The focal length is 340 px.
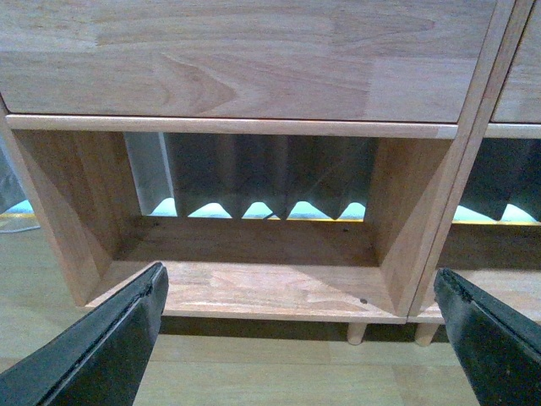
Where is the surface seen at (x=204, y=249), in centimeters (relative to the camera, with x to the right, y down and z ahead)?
(-14.5, 9.4, 74.9)

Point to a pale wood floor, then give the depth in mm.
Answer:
(280, 372), 704 mm

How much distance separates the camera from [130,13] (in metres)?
0.350

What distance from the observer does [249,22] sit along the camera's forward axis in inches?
13.78

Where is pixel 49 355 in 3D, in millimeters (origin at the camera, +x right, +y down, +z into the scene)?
(-43, 29, 65)

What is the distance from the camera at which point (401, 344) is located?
2.488 ft

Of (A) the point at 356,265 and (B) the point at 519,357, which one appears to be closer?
(B) the point at 519,357

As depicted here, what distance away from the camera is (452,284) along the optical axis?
9.4 centimetres

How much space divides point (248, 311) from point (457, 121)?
44.4 cm

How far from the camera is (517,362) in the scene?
72 mm

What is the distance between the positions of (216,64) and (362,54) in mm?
159

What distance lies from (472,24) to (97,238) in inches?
25.69

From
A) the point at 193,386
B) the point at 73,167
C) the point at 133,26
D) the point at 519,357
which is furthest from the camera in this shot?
the point at 193,386

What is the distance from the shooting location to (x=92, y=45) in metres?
0.366

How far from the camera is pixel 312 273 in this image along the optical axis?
2.247 feet

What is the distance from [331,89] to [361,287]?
1.366 ft

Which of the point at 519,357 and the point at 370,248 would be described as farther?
the point at 370,248

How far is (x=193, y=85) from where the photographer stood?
1.264 feet
